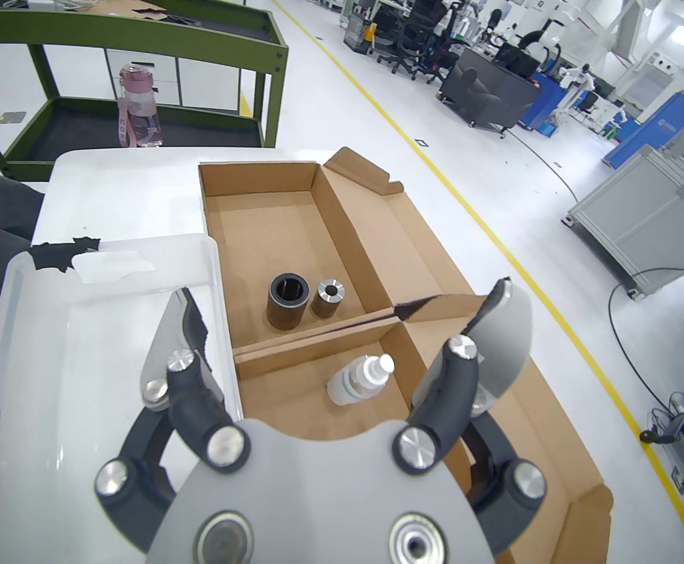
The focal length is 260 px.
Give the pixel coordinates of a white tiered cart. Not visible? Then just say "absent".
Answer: absent
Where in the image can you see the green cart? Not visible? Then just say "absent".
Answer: (145,32)
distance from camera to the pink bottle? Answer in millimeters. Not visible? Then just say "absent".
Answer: 674 millimeters from the camera.
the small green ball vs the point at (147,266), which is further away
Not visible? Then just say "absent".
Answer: absent
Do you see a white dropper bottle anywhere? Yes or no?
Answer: Yes
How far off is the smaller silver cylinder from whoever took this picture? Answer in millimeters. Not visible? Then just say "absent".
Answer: Its depth is about 349 millimeters.
